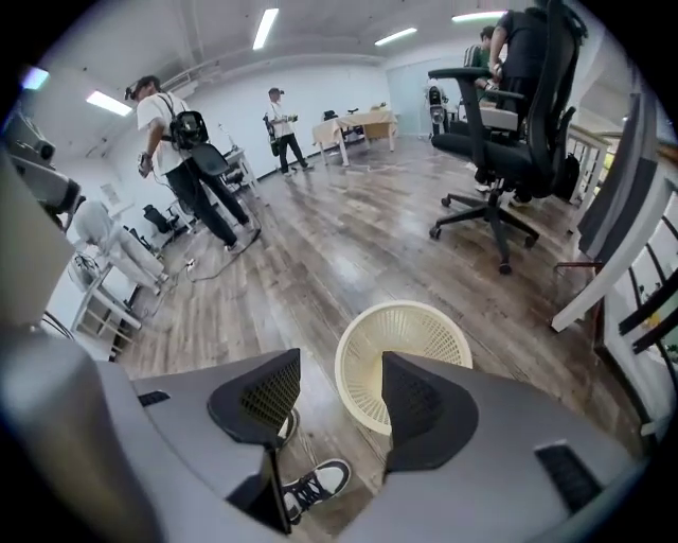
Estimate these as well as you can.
Find the wastebasket. Give the pixel, then the depth in m.
Answer: (x=424, y=331), 0.346 metres
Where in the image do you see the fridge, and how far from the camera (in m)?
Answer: I can't spot any fridge.
